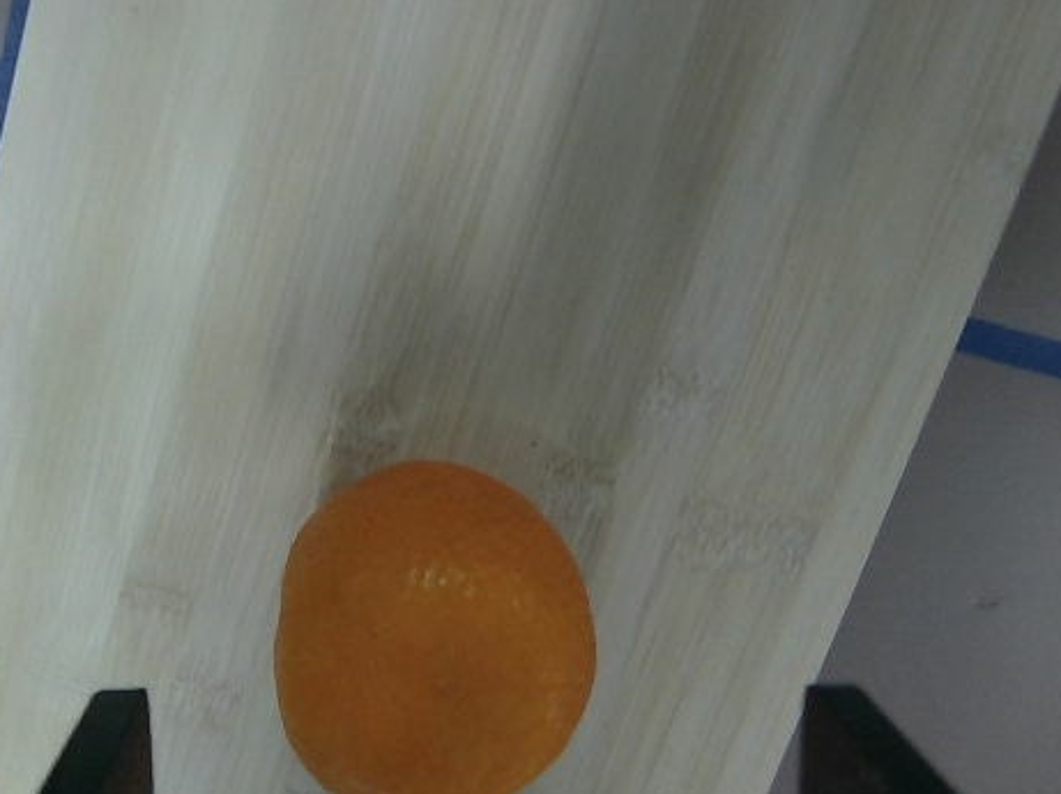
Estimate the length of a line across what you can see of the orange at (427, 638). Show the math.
Actual size ≈ 6.6 cm
Edge pixels: (277, 638), (594, 638)
Size in pixels = 594 − 277 = 317 px
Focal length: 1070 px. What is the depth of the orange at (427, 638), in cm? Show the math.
Depth = focal length × actual size / size in pixels = 1070 × 6.6 / 317 = 22.3 cm
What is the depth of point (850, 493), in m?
0.282
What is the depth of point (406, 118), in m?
0.253
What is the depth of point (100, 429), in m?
0.268
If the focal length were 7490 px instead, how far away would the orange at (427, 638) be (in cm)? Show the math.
Depth = focal length × actual size / size in pixels = 7490 × 6.6 / 317 = 155.9 cm
